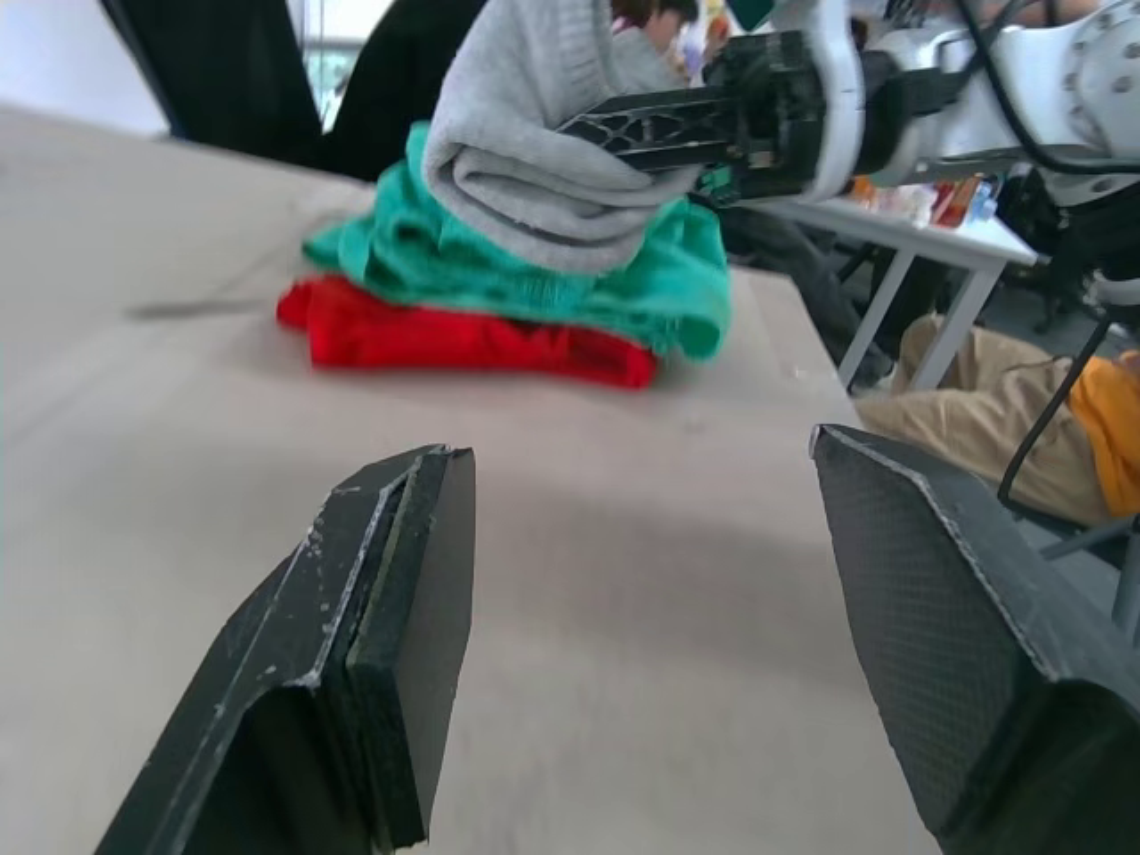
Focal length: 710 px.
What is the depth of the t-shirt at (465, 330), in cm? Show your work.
True size ≈ 17.8 cm
Edges: (276, 318), (629, 341)
Size in the image = sqrt((629 - 276)^2 + (341 - 318)^2) = 354 px
Depth = focal length * true size / size in the image = 710 * 17.8 / 354 = 35.7 cm
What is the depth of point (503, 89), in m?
0.23
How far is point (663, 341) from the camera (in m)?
0.37
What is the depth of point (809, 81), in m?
0.23
